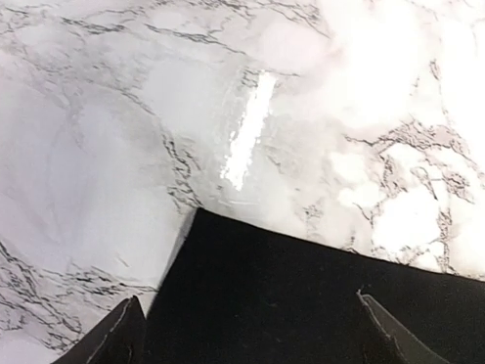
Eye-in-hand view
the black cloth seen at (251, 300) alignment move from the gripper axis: 0.3 cm right; 5.3 cm down
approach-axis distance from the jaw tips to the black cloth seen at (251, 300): 4.9 cm
